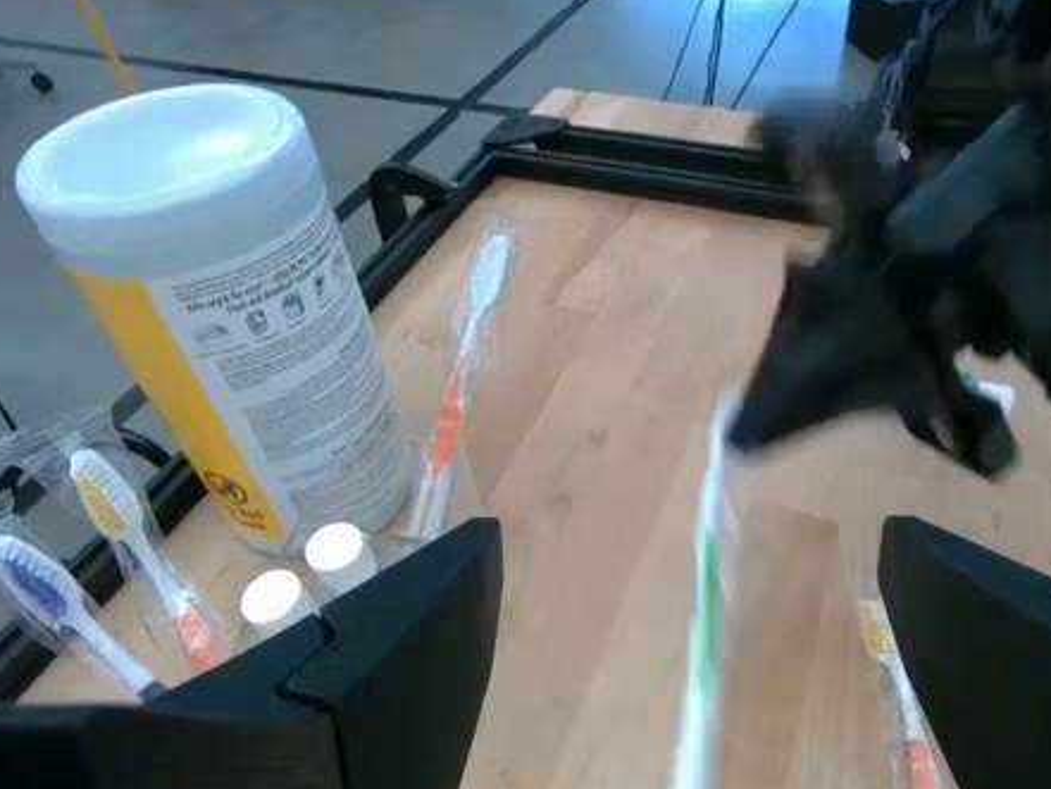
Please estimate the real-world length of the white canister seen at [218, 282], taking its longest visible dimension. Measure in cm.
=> 22.1 centimeters
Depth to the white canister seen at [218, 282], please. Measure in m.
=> 0.289 meters
